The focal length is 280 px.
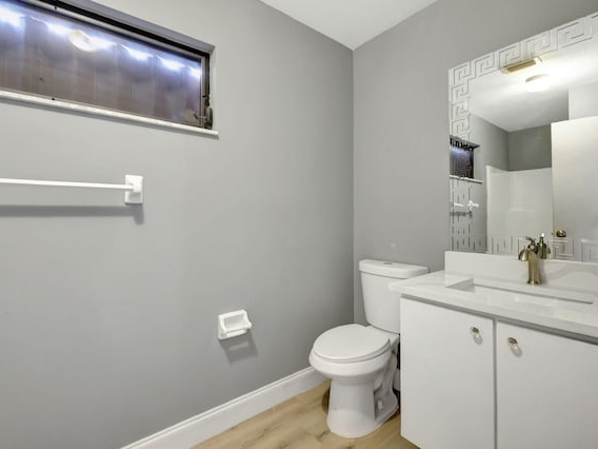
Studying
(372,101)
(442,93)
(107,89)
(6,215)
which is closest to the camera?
(6,215)

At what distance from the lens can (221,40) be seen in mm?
1479

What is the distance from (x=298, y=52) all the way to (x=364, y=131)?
2.24 ft

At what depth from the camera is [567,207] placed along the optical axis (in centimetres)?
123

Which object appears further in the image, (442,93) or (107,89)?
(442,93)

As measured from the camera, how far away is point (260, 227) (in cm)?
162

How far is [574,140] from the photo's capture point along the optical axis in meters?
1.21

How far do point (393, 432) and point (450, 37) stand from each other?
7.07 ft

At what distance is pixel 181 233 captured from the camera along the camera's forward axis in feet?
4.46

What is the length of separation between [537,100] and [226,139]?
1.51 metres

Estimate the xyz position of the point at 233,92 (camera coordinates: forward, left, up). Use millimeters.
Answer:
(1521, 356, 716)

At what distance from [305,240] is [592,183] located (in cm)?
137

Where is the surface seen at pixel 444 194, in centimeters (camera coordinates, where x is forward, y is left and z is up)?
(163, -84, 17)

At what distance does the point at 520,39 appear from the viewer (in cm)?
135

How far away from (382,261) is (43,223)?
1.76 m

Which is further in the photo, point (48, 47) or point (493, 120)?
point (493, 120)

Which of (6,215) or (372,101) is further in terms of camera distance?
(372,101)

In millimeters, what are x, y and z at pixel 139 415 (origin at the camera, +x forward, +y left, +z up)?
(1248, 709, -848)

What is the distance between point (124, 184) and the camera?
1218 mm

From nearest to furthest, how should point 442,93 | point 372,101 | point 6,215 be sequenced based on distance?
point 6,215, point 442,93, point 372,101

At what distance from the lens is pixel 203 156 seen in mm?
1423

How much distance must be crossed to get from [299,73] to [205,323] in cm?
158

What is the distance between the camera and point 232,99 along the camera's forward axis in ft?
4.98
